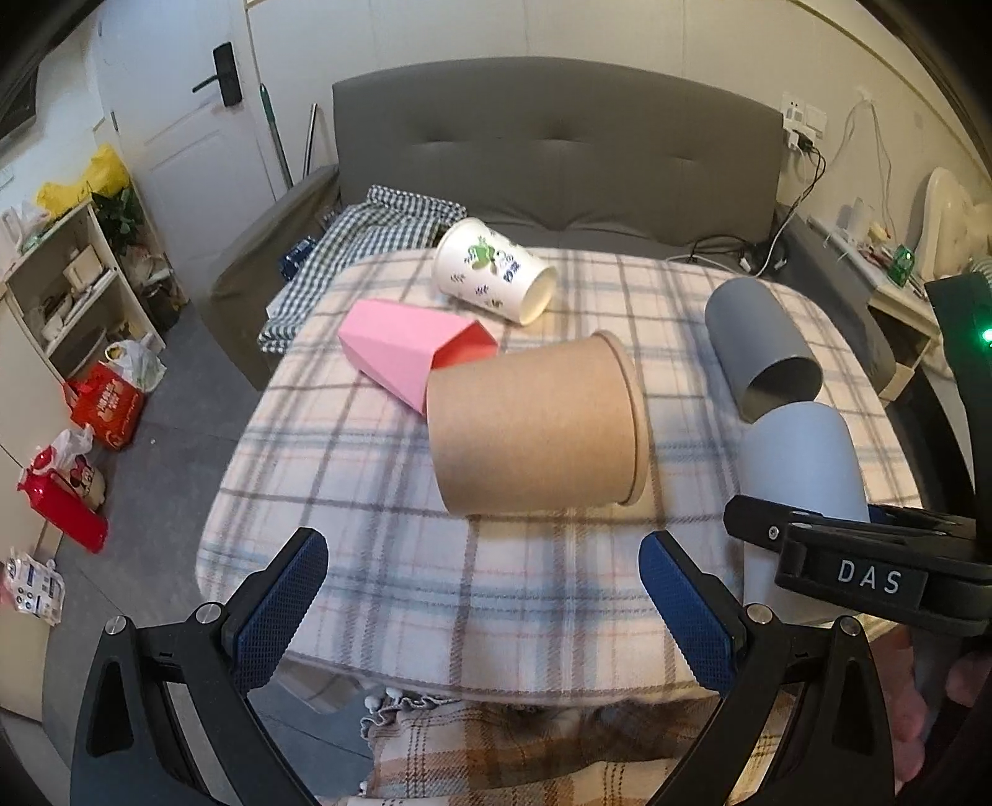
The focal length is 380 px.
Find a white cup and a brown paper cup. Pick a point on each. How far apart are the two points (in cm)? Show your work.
White cup: pixel (480, 267), depth ~ 26.5 cm
Brown paper cup: pixel (545, 426), depth ~ 14.7 cm
Gap in the image plane ~ 12.0 cm
Depth gap = 26.5 - 14.7 = 11.8 cm
Distance = sqrt(gap in the image plane**2 + depth gap**2) = sqrt(12.0**2 + 11.8**2) = 16.8 cm
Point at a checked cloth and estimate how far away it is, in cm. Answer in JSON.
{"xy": [532, 608], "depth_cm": 17.0}
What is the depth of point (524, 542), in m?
0.191
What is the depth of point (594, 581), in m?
0.176
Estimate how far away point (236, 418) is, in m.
0.939
